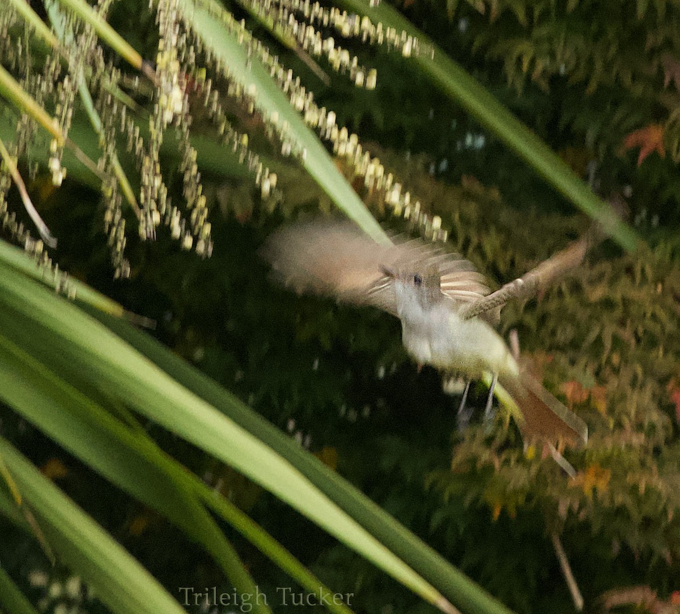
Input: Camera-to-bird range, in cm?
Output: 53.2 cm
Input: need distance the bird at pixel x=432, y=307 to point x=417, y=293
(Unit: cm)
Output: 1.3 cm
Input: What is the depth value of point x=574, y=341, in cm?
Output: 71.4 cm
Input: Of point x=417, y=293 and point x=602, y=69, which has the smaller depth?
Output: point x=417, y=293
Input: Point x=0, y=287 — depth, in cm?
Output: 41.9 cm
Input: Taking depth into account, what's the distance between point x=574, y=341 and point x=602, y=69, in cm?
Output: 18.9 cm
